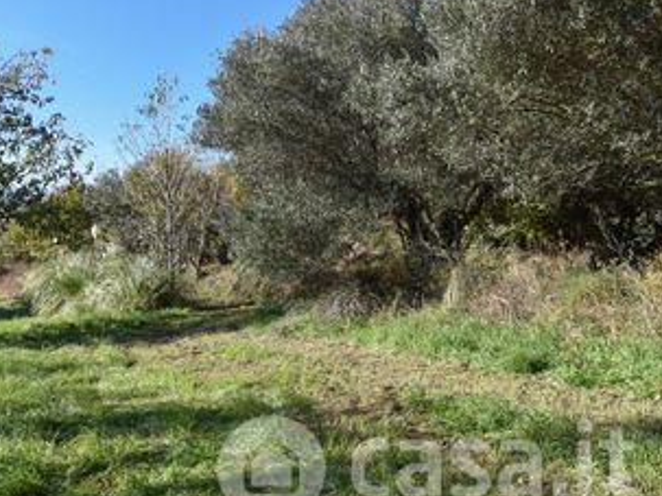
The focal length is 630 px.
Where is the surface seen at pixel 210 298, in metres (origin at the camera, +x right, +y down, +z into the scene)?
(-2.63, 1.12, 15.27)

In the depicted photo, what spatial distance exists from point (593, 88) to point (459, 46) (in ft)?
5.31

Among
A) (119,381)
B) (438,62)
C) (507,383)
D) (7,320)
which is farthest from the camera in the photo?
(7,320)

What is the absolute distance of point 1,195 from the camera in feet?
37.4

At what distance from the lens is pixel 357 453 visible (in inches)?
166

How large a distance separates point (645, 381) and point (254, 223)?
789cm

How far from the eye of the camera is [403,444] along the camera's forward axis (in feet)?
14.3

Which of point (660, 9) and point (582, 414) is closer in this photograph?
point (582, 414)

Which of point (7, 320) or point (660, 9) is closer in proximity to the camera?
point (660, 9)

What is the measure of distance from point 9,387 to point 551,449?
5.20m

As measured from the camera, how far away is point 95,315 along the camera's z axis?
1382 cm

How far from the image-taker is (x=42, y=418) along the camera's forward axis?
5312mm

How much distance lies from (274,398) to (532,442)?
234 centimetres

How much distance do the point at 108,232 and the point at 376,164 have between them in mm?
12380

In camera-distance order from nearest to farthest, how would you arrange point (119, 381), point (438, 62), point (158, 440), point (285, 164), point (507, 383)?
point (158, 440) → point (507, 383) → point (119, 381) → point (438, 62) → point (285, 164)

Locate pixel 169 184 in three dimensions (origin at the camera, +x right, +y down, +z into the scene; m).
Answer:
(-4.27, -1.79, 18.15)

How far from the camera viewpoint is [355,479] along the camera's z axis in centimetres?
380

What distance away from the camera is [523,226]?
10649mm

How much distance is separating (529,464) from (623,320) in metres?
4.11

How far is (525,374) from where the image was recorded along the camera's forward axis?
6.17m

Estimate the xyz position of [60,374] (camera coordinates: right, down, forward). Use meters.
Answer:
(-2.87, 1.35, 7.53)

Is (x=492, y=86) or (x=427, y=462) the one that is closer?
(x=427, y=462)

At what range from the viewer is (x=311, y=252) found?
11.7 metres
